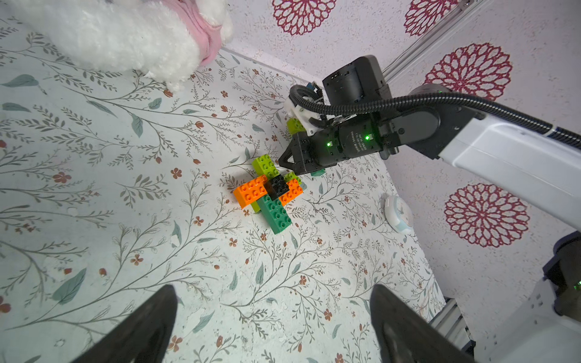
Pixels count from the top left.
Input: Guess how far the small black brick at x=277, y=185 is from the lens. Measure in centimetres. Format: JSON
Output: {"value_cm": 35.2}
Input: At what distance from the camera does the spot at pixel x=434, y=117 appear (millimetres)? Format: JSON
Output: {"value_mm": 221}
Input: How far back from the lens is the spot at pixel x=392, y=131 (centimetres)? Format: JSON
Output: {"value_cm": 25.6}
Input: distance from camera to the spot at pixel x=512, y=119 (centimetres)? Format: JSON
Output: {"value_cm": 19.6}
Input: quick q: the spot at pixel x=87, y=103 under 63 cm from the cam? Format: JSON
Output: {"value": true}
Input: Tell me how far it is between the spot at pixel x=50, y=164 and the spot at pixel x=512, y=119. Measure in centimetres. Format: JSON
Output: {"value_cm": 50.2}
